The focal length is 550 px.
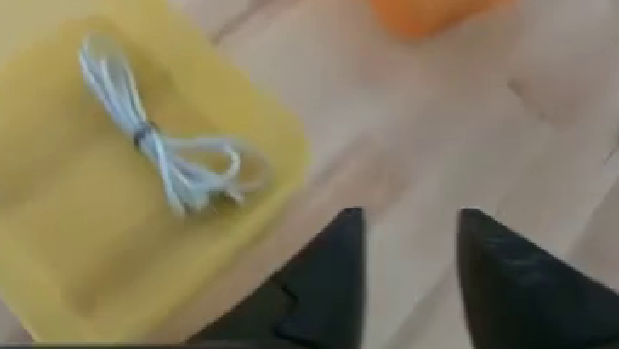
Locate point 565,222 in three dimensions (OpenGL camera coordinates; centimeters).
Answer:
(14.9, -2.8, -30.8)

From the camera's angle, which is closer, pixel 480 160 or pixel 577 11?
pixel 480 160

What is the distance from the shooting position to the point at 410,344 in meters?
0.278

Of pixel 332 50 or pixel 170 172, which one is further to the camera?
pixel 332 50

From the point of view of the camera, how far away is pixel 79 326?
0.882 ft

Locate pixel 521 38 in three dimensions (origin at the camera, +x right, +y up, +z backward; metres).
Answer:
(0.142, 0.091, -0.351)

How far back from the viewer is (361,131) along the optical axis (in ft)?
1.037

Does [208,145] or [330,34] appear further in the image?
[330,34]

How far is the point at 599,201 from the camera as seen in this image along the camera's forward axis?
1.034 ft

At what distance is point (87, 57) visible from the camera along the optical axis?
0.298 meters

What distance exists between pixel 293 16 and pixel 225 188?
4.82 inches

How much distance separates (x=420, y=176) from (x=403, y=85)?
0.192 feet

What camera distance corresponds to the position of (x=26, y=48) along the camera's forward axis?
315mm

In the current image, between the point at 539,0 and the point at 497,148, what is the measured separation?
4.90 inches

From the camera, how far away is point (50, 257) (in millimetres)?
278

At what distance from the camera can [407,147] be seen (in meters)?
0.315

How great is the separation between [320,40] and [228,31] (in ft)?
0.181
